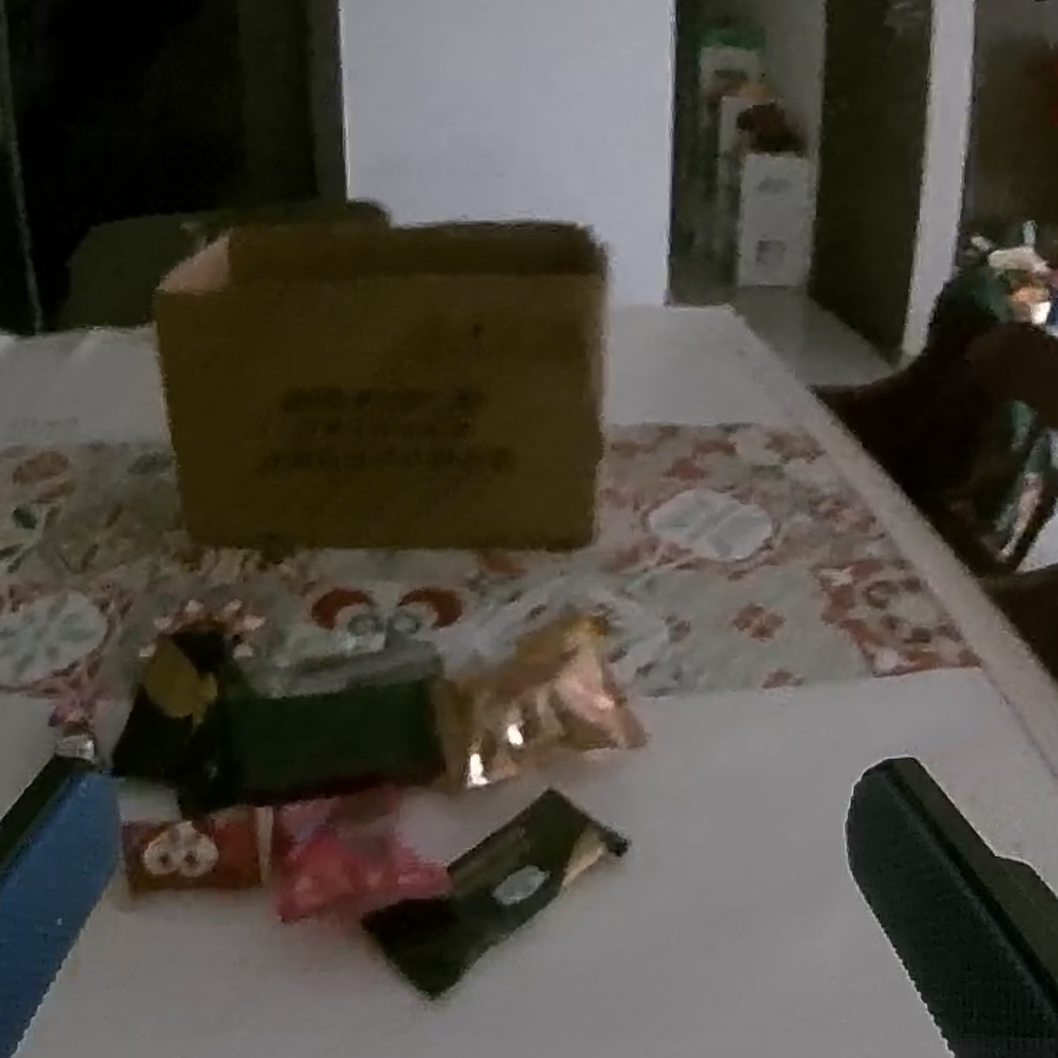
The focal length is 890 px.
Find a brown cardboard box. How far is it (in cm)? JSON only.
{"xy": [363, 386], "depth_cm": 43.7}
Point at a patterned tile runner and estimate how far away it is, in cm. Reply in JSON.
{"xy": [739, 562], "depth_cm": 46.9}
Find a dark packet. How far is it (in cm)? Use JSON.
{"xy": [514, 874], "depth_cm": 28.1}
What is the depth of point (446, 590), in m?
0.45
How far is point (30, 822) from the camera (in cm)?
8.4
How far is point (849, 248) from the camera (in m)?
3.16
